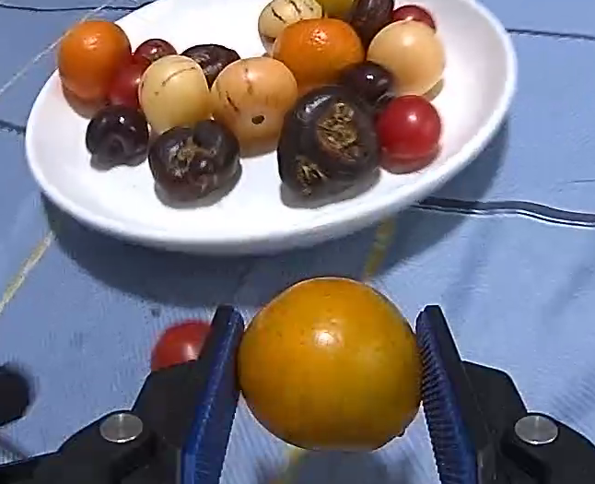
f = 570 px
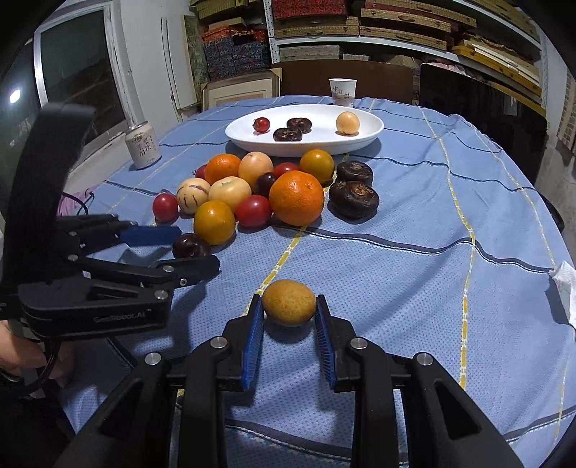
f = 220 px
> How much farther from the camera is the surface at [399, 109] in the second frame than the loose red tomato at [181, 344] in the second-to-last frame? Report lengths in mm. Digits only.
306
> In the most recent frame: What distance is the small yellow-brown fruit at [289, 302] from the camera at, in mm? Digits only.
110
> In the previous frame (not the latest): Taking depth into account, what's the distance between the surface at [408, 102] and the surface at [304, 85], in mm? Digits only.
60
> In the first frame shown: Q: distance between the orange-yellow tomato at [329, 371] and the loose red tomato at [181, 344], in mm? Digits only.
91
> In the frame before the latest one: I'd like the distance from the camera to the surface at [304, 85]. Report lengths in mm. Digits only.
273
